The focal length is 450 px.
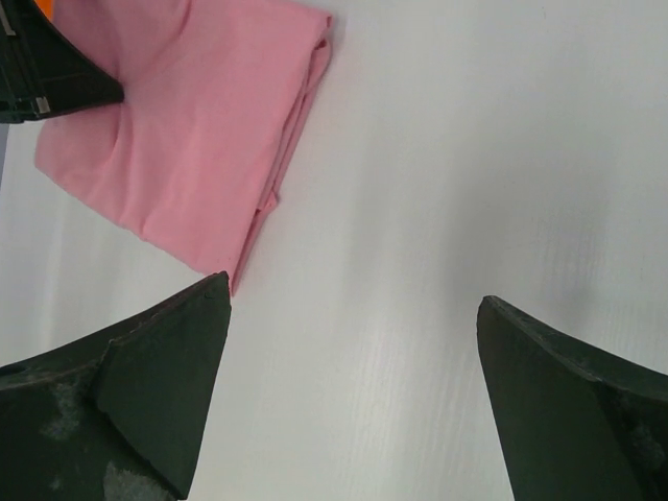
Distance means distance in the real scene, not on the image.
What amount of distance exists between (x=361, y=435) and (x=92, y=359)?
24.6cm

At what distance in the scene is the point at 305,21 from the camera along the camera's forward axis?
0.328 m

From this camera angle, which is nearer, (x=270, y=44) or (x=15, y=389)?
(x=15, y=389)

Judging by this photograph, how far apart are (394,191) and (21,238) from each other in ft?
1.830

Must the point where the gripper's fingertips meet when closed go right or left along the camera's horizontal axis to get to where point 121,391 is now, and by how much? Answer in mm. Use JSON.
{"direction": "left", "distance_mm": 44}

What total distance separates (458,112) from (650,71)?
0.337 feet

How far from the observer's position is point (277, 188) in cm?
36.0

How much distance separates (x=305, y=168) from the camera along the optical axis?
1.140 feet

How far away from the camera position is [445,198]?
281 millimetres

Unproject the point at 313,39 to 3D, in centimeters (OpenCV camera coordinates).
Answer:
(-1.4, -15.1, 32.4)

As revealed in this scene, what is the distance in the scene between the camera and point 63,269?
54.8 cm

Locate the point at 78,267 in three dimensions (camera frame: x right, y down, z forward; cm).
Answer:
(-29.1, 2.0, 52.7)

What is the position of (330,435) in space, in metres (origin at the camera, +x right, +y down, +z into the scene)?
(-0.002, 0.130, 0.316)

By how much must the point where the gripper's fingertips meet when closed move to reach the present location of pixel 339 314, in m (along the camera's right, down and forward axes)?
(0.000, 0.028, 0.170)

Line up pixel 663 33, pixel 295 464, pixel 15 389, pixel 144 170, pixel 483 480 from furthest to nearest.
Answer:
pixel 144 170 → pixel 295 464 → pixel 483 480 → pixel 663 33 → pixel 15 389

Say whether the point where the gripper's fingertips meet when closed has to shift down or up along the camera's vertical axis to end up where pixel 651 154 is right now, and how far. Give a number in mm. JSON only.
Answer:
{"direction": "up", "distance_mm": 66}

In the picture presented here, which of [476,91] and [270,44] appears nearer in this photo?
[476,91]

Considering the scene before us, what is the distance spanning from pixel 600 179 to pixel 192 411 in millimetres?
226

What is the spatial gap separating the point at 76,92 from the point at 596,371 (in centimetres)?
36.4

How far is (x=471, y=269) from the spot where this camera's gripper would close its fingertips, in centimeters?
14.2

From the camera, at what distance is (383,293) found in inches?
11.85

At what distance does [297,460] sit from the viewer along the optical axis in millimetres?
329

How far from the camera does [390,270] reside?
299 millimetres

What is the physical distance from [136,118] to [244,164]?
0.101 metres

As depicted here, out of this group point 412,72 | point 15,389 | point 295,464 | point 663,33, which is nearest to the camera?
point 15,389

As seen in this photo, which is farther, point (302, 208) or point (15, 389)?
point (302, 208)

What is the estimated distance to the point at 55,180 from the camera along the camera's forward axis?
0.408 meters
